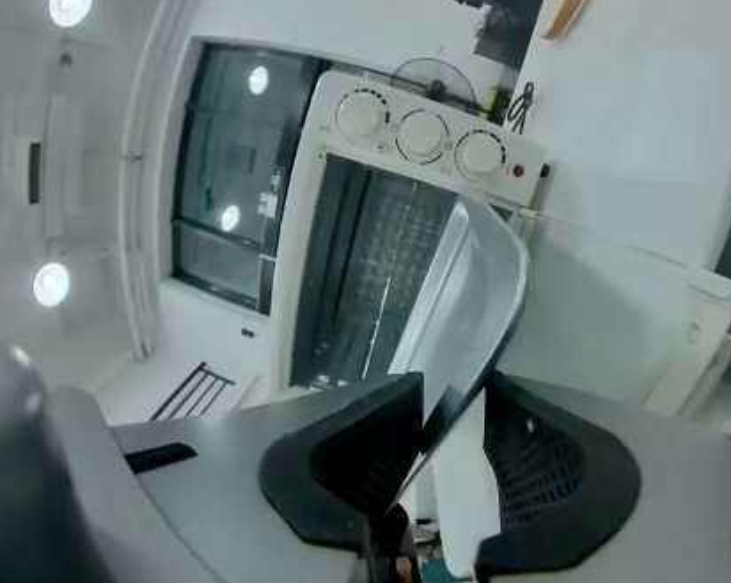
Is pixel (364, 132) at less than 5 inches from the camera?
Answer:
No.
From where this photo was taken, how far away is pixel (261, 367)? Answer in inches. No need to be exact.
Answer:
~163 inches.
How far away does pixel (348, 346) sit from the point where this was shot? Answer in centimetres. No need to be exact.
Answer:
~51 centimetres.
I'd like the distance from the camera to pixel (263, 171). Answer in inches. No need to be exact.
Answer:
~129 inches.
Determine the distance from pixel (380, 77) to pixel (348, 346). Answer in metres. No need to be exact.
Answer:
~3.13 metres.
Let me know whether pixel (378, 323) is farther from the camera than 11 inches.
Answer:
Yes.
